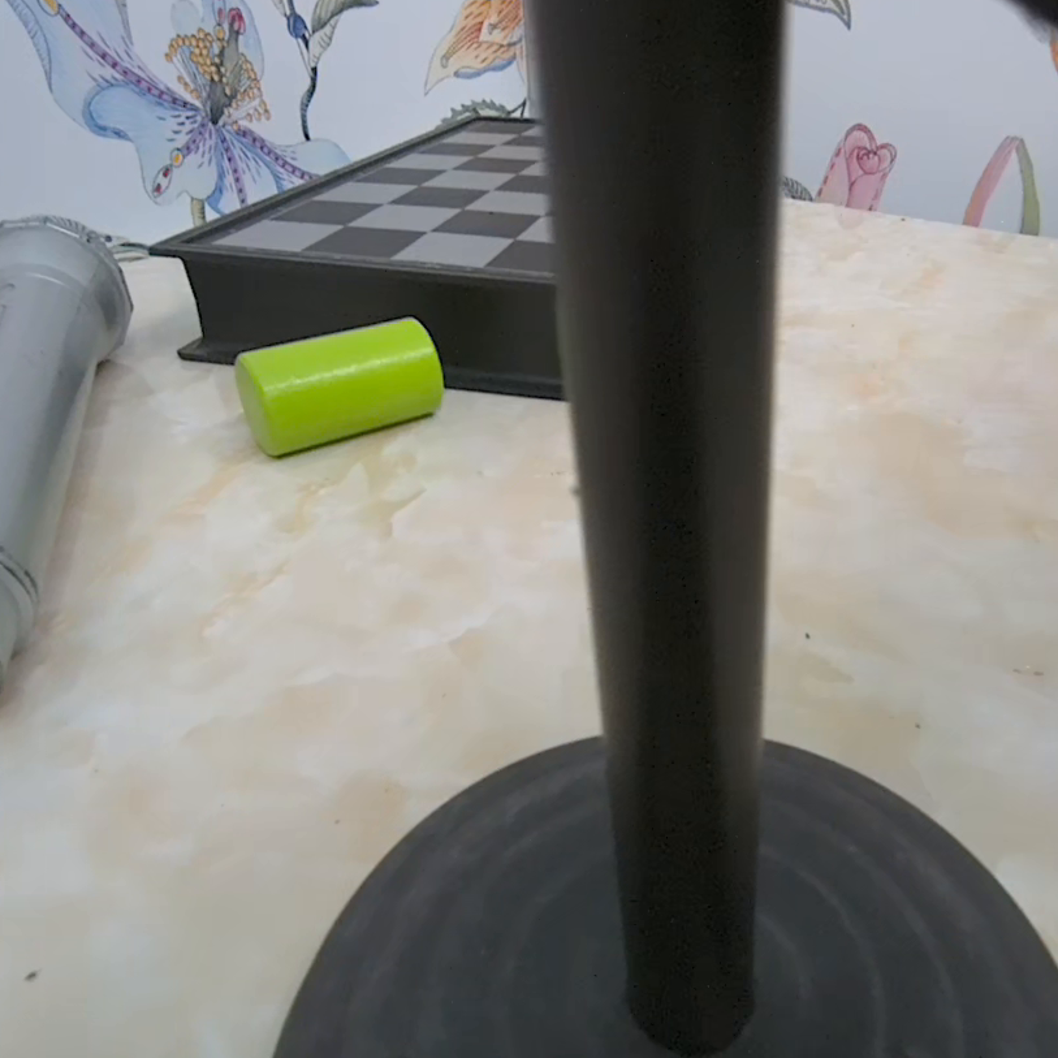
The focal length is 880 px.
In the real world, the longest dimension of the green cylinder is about 6.0cm.
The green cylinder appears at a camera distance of 27.0cm.
